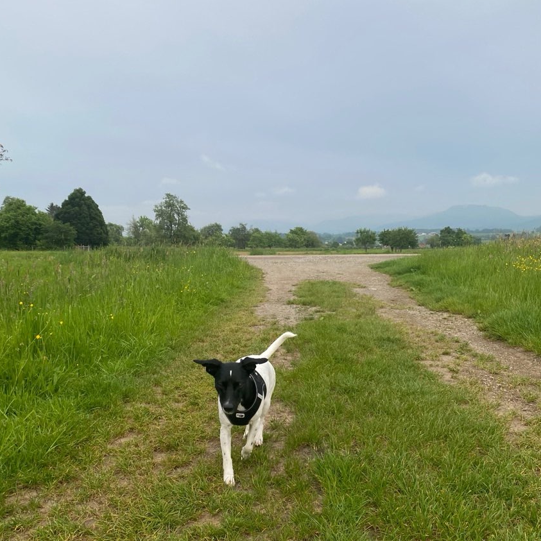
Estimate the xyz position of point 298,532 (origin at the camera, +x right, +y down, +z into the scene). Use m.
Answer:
(0.17, 1.59, 2.05)

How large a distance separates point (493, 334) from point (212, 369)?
211 inches

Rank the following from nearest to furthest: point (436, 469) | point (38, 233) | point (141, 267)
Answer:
point (436, 469)
point (141, 267)
point (38, 233)

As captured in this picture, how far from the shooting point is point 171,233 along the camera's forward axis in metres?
47.7

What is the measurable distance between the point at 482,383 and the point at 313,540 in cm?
315

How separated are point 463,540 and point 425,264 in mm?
12363

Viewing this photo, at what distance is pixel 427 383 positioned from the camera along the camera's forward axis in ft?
13.2

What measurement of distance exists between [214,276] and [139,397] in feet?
23.6

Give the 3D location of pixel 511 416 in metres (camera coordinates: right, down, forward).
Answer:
(2.36, 1.44, 3.33)

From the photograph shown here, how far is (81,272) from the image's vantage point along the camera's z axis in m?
7.20

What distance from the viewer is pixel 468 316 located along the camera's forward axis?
720 cm

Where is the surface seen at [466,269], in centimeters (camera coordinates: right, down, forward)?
(579, -2, 1023)

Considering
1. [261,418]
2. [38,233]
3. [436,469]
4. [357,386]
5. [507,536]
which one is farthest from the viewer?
[38,233]

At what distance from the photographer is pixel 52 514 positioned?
2.24m

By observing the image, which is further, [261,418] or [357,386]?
[357,386]

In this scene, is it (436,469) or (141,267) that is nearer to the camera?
(436,469)

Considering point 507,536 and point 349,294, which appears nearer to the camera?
point 507,536

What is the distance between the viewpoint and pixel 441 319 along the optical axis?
7074 millimetres

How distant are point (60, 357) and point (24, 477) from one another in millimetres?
1867

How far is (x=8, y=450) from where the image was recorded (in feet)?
8.86

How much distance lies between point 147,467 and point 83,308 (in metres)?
3.27

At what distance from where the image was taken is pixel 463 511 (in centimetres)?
207

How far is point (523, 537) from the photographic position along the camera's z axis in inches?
74.1
